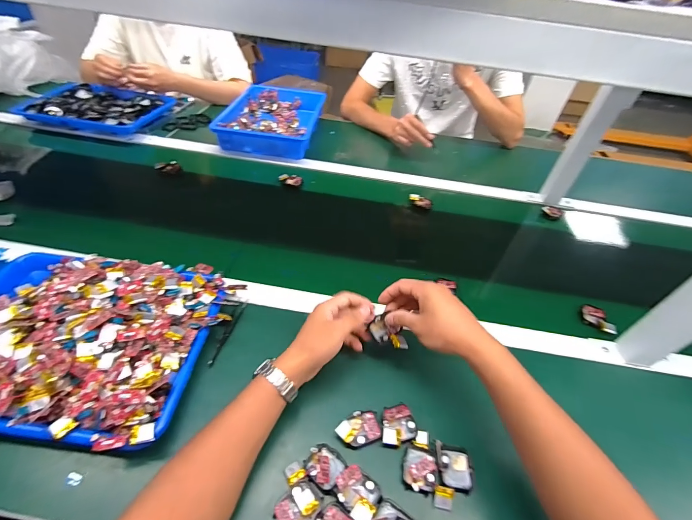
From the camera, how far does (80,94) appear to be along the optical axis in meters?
0.920

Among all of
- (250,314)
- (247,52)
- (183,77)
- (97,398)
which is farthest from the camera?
(247,52)

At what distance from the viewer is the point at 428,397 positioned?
468 mm

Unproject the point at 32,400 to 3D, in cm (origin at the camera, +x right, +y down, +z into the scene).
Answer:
(-33.9, 15.3, 36.1)

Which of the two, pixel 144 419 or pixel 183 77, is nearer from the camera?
pixel 144 419

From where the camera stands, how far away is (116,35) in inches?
40.00

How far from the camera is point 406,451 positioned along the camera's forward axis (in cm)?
39.7

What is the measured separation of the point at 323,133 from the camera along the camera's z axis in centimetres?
95.3

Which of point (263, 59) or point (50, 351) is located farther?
point (263, 59)

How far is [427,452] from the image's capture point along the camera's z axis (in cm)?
39.4

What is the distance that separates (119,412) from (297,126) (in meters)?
0.830

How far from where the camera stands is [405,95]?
107.2 cm

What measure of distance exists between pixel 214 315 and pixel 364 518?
310 millimetres

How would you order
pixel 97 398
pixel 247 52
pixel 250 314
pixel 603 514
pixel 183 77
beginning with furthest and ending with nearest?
pixel 247 52
pixel 183 77
pixel 250 314
pixel 97 398
pixel 603 514

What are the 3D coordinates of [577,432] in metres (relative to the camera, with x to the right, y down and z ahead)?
(0.213, 0.159, 0.307)

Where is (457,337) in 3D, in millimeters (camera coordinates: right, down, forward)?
(124, 87, 370)

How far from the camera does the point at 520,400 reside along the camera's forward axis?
329 mm

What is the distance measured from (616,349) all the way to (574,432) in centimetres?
29.7

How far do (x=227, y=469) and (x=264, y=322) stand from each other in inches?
8.88

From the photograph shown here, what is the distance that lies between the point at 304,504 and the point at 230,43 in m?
1.183

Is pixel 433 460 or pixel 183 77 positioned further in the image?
pixel 183 77

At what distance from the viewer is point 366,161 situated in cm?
92.3

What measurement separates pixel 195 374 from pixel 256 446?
140 millimetres
